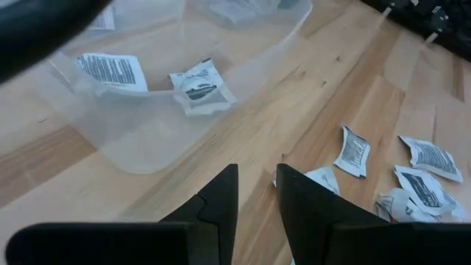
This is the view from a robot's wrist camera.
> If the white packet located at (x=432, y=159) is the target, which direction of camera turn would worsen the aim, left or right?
Left.
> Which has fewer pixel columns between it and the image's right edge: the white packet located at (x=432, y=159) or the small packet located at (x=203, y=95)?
The white packet.
